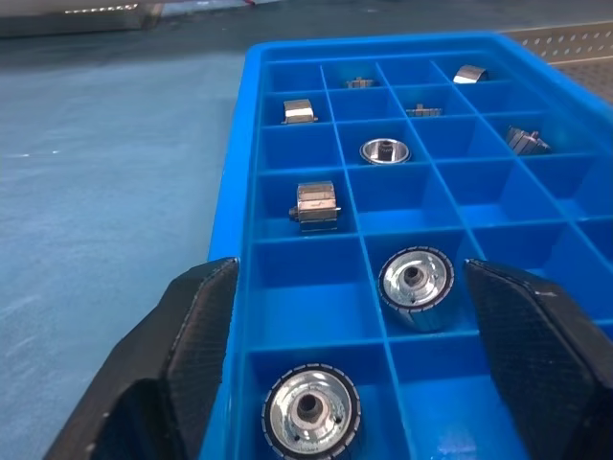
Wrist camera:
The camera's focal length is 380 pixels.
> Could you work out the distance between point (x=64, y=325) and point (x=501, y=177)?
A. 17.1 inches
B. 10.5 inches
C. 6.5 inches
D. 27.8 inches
B. 10.5 inches
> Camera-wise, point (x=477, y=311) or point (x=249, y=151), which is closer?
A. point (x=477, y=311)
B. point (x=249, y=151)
A. point (x=477, y=311)
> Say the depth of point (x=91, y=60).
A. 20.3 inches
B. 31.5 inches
A. 20.3 inches
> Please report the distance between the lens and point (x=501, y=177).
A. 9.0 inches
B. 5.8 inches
A. 9.0 inches
